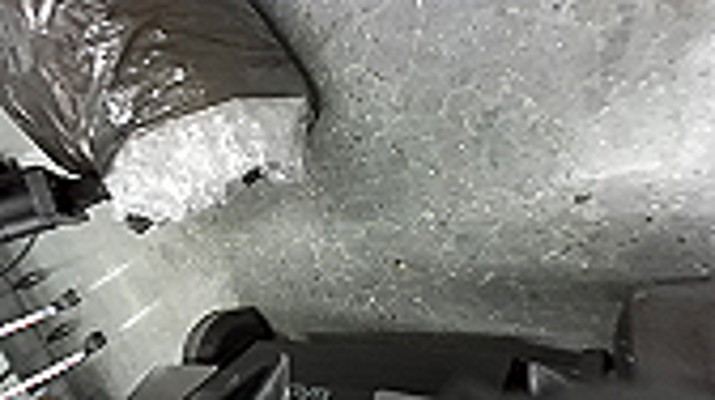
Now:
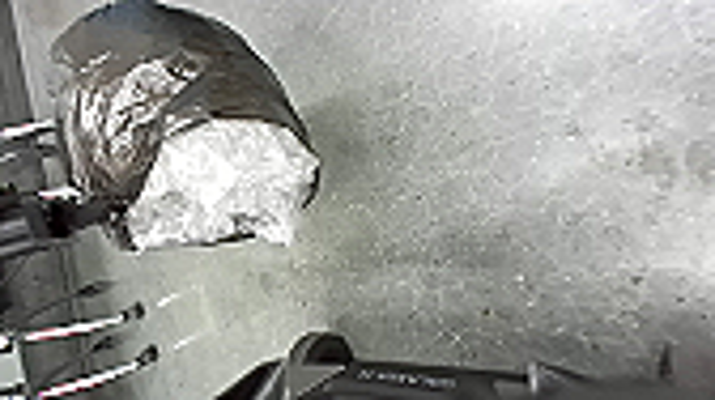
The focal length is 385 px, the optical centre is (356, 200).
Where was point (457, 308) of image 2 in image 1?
[364, 262]
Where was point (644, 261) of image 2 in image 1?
[592, 169]
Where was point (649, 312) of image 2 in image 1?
[602, 242]
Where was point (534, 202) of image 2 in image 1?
[430, 103]
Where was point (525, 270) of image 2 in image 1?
[433, 203]
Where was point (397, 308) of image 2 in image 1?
[300, 269]
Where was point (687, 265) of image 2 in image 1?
[655, 166]
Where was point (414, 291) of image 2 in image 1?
[312, 246]
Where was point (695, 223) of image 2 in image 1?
[667, 94]
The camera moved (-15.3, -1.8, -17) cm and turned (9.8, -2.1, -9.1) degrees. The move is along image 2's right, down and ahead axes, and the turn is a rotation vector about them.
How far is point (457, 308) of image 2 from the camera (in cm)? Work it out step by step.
In image 1: (364, 262)
Lens distortion: small
Without the rotation = (364, 262) rotated by (-9.8, 2.1, 9.1) degrees = (363, 334)
Shift in x = 363 − 457 = -94 px
Pixels from centre = 363 − 356 = 7 px
Depth = (focal length × move right − pixels from centre × move ahead) / shift = (385 × (-15.3) − 7 × (-17)) / (-94) = (-5890.5 − (-119)) / (-94) = -5771.5 / (-94) = 61.4 cm
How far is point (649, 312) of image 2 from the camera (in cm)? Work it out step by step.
In image 1: (602, 242)
Lens distortion: small
Without the rotation = (602, 242) rotated by (-9.8, 2.1, 9.1) degrees = (618, 355)
Shift in y = 355 − 312 = 43 px
Pixels from centre = 355 − 200 = 155 px
Depth = (focal length × move down − pixels from centre × move ahead) / shift = (385 × (-1.8) − 155 × (-17)) / 43 = (-693 − (-2635)) / 43 = 1942 / 43 = 45.2 cm
